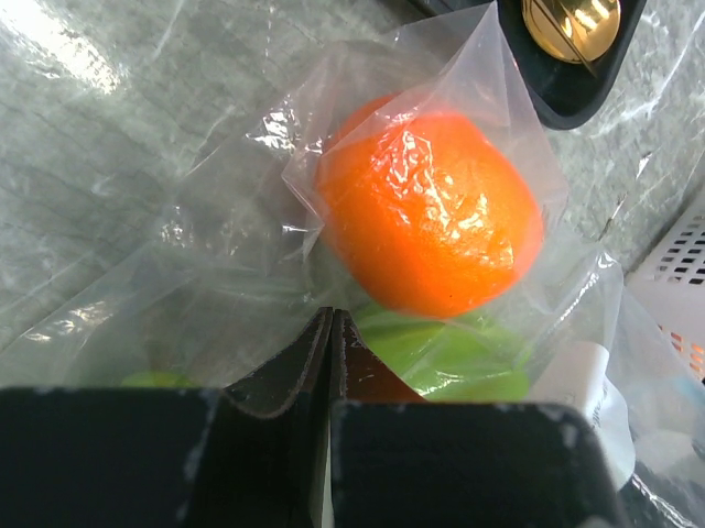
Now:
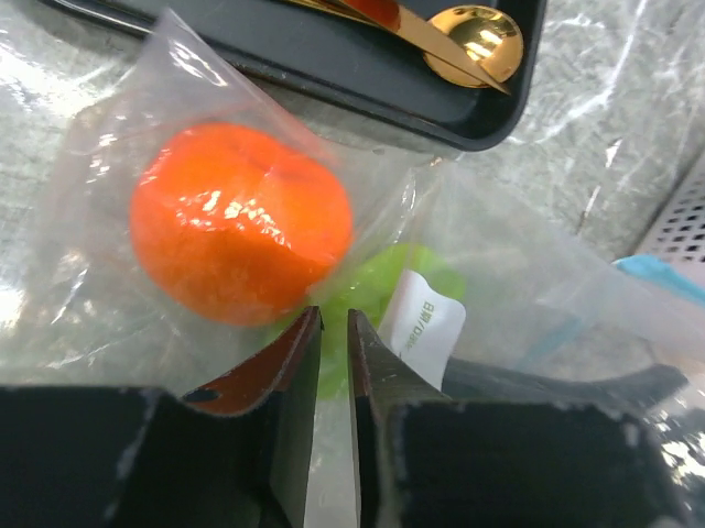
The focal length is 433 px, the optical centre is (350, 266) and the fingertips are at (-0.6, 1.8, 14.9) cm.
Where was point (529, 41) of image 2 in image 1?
[627, 21]
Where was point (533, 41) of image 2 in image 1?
[632, 21]
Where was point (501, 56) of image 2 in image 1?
[600, 32]
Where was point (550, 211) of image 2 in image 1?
[584, 212]
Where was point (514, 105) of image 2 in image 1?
[599, 87]
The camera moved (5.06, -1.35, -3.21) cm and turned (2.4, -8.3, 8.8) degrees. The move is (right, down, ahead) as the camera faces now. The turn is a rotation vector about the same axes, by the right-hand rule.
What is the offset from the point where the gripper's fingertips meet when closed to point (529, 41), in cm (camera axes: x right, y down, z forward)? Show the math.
In image 1: (627, 21)
Lens distortion: small
Corrected for the turn = (627, 21) rotated by (-2.4, 8.3, -8.8) degrees = (671, -27)
Parallax in x = 671 − 529 = 142 px
Pixels from centre = 671 − 350 = 321 px
Depth = (focal length × move right − pixels from centre × move ahead) ÷ parallax = (433 × 5.06 − 321 × (-3.21)) ÷ 142 = (2190.98 − (-1030.41)) ÷ 142 = 3221.39 ÷ 142 = 22.7 cm
Right of the camera ≈ 9.5 cm
Down from the camera ≈ -12.0 cm
Offset = (right, down, depth) − fingertips = (9.5, -12.0, 22.7) − (-0.6, 1.8, 14.9) = (10.1, -13.8, 7.8) cm
If I closed now, would that point be between the fingertips? no
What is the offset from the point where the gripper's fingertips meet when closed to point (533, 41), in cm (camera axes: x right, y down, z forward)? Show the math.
In image 1: (632, 21)
Lens distortion: small
Corrected for the turn = (632, 21) rotated by (-2.4, 8.3, -8.8) degrees = (677, -28)
Parallax in x = 677 − 533 = 144 px
Pixels from centre = 677 − 350 = 327 px
Depth = (focal length × move right − pixels from centre × move ahead) ÷ parallax = (433 × 5.06 − 327 × (-3.21)) ÷ 144 = (2190.98 − (-1049.67)) ÷ 144 = 3240.65 ÷ 144 = 22.5 cm
Right of the camera ≈ 9.6 cm
Down from the camera ≈ -11.9 cm
Offset = (right, down, depth) − fingertips = (9.6, -11.9, 22.5) − (-0.6, 1.8, 14.9) = (10.2, -13.7, 7.6) cm
If I closed now, would that point be between the fingertips? no
